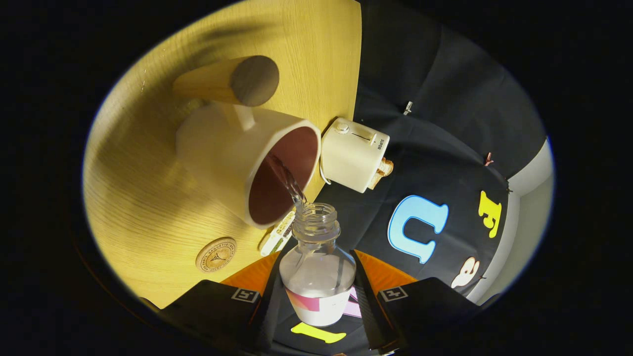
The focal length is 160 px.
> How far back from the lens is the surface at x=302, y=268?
4 in
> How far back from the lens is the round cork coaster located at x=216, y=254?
8 in
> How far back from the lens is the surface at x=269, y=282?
3 in
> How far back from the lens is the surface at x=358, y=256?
5 in
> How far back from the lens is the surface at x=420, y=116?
31 in
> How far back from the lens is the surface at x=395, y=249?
22 in
